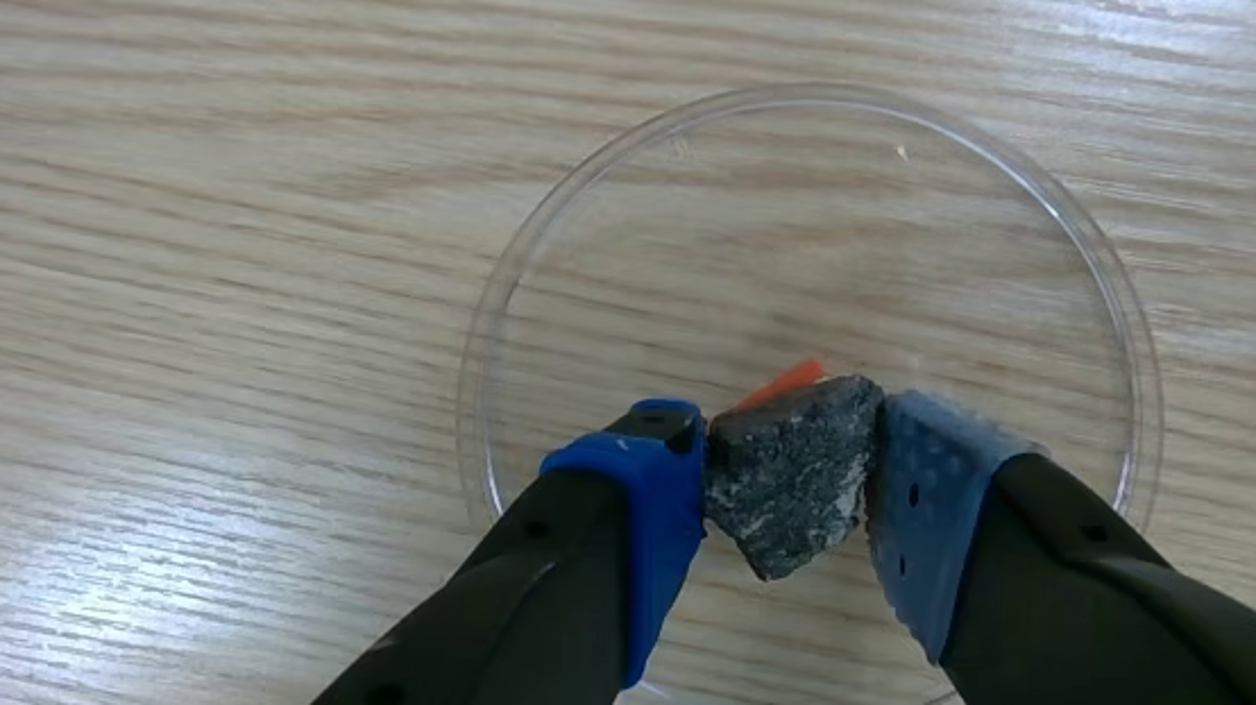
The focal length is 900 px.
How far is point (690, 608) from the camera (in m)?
0.14
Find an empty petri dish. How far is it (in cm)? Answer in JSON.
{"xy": [837, 214], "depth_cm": 12.0}
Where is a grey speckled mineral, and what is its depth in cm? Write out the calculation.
Pixel: (787, 481)
Edge pixels: (709, 457), (860, 487)
Apparent size = √((860 - 709)² + (487 - 457)²) = 154 px
True size ≈ 2.3 cm
Distance from the camera = focal length × true size / apparent size = 900 × 2.3 / 154 = 13.4 cm
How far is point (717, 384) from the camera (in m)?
0.13
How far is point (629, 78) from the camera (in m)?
0.12
